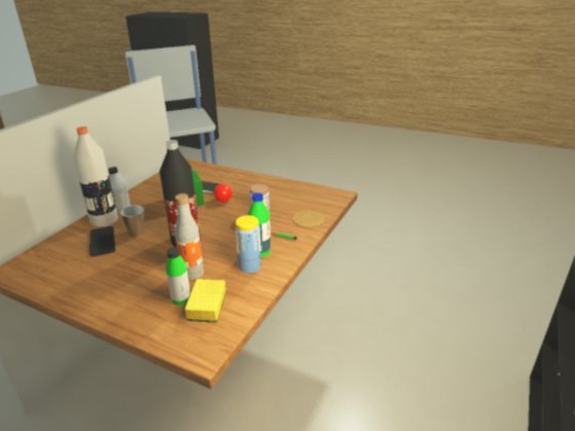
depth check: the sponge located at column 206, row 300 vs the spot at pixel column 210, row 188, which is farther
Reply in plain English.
The spot at pixel column 210, row 188 lies farther out.

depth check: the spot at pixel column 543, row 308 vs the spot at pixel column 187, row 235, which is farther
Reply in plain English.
The spot at pixel column 543, row 308 lies farther out.

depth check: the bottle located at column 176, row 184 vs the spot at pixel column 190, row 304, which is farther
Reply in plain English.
The bottle located at column 176, row 184 lies farther out.

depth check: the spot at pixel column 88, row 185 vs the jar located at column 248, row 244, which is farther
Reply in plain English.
The spot at pixel column 88, row 185 lies farther out.

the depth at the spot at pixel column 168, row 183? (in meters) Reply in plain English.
Close to 1.22 m.

